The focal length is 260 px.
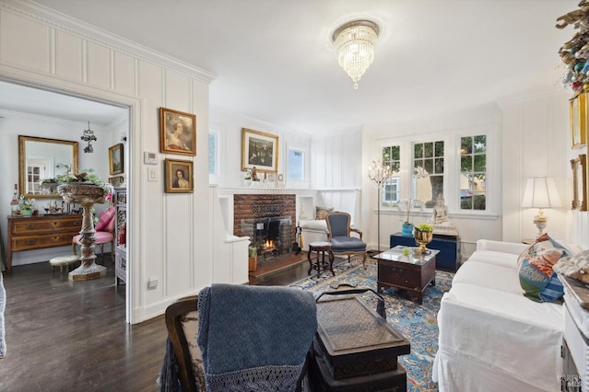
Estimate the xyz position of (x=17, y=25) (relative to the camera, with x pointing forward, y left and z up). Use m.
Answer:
(1.92, 2.07, 1.28)

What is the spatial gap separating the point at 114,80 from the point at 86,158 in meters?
3.86

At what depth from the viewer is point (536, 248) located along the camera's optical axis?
6.77 ft

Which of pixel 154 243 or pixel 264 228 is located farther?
pixel 264 228

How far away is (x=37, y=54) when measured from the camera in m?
2.00

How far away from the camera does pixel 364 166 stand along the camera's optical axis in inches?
217

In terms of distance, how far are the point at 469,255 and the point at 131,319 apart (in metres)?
5.09

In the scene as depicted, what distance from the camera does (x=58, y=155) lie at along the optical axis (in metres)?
4.90

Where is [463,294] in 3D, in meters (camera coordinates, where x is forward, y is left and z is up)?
(1.79, -1.17, -0.69)

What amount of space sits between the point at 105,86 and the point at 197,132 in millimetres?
931

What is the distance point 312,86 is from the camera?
3.50m

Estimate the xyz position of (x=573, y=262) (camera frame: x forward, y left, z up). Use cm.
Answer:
(106, -115, -27)

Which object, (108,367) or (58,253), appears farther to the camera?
(58,253)

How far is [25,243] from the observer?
4.26 meters

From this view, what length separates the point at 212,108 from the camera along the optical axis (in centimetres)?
430

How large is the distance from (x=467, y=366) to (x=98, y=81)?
11.5 feet

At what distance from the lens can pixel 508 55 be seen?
2.69 metres

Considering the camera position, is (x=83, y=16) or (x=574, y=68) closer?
(x=574, y=68)

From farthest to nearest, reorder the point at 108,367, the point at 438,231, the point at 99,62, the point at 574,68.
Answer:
the point at 438,231 → the point at 99,62 → the point at 108,367 → the point at 574,68

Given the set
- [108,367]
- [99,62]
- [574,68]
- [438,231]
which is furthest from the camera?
[438,231]

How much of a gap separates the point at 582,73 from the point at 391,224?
4404 mm

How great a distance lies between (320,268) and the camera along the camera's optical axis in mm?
4189

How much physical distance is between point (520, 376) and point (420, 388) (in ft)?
1.90
